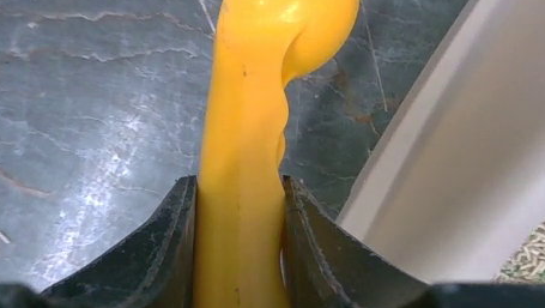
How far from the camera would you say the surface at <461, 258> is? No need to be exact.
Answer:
The distance between the lens and the surface at <461, 258> is 6 inches.
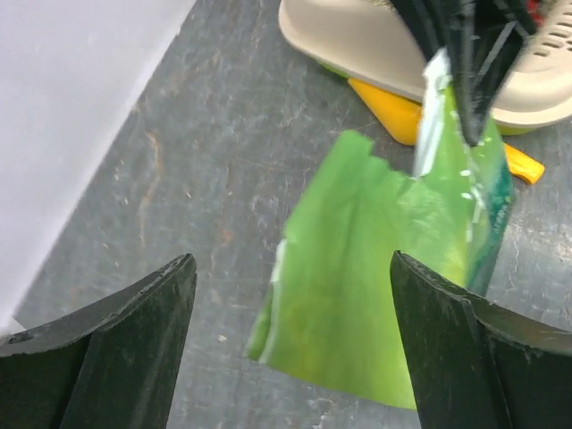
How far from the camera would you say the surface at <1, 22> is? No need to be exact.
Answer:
The distance between the lens and the surface at <1, 22> is 18 inches.
